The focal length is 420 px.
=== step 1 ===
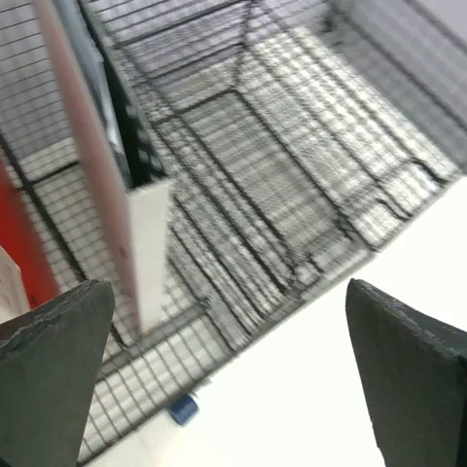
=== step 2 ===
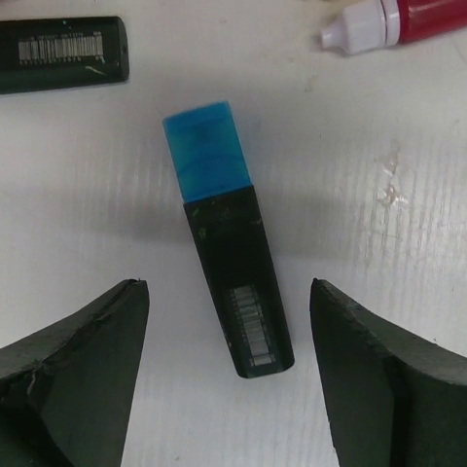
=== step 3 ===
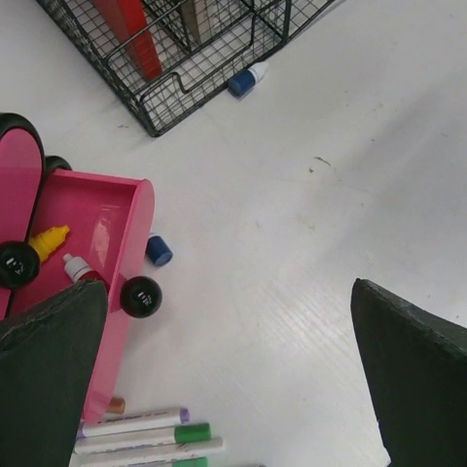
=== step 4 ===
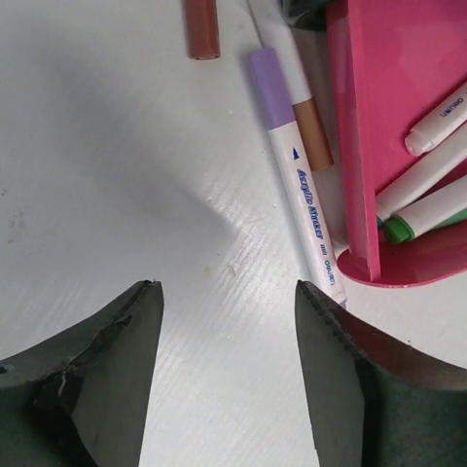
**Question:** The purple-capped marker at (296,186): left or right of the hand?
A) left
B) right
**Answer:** B) right

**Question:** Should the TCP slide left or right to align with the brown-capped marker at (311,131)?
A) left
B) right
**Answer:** B) right

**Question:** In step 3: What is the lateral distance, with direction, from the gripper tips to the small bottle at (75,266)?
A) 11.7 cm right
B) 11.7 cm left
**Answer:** B) 11.7 cm left

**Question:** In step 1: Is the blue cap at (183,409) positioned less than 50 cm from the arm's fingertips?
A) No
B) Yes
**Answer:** B) Yes

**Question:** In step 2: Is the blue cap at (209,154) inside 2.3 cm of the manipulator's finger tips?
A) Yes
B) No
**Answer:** B) No

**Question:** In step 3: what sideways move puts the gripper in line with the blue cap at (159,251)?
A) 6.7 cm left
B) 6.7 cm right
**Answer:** A) 6.7 cm left

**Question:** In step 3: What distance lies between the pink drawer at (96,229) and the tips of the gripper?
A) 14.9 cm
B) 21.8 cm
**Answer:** B) 21.8 cm

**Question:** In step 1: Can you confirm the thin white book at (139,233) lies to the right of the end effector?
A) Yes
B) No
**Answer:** B) No

